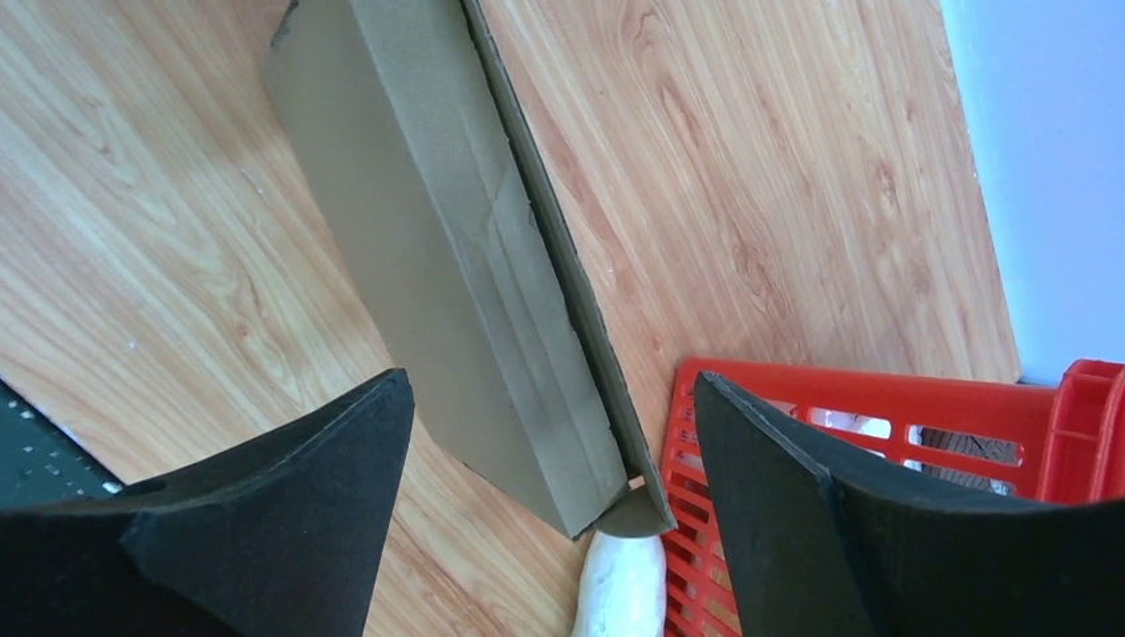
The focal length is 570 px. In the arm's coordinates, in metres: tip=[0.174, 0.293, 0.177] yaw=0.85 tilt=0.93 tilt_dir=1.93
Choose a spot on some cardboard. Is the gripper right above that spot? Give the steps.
Cardboard: pixel (381, 89)
Where the gripper would land: (450, 354)
Offset right in the picture: about -0.029 m
Offset up in the picture: about 0.080 m
Picture right, in the arm's axes = (cos(yaw), sin(yaw)) = (cos(0.85), sin(0.85)) = (0.660, 0.751)
Picture up, in the arm's axes = (-sin(yaw), cos(yaw)) = (-0.751, 0.660)
Move = offset right * picture right + offset up * picture up = -0.029 * (0.660, 0.751) + 0.080 * (-0.751, 0.660) = (-0.079, 0.031) m
Target = tip + move = (0.174, 0.293) + (-0.079, 0.031) = (0.095, 0.324) m
Length of the move = sqrt((-0.079)^2 + 0.031^2) = 0.085 m
Lined up (within 0.02 m)? 0.085 >= 0.02, so no
